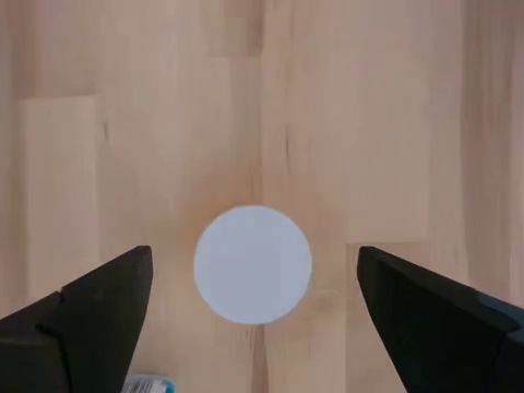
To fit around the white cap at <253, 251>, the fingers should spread 43 mm.
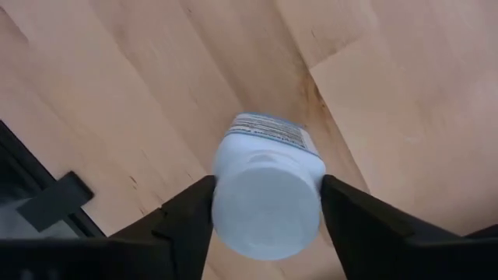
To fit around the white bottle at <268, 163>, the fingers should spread 36 mm.
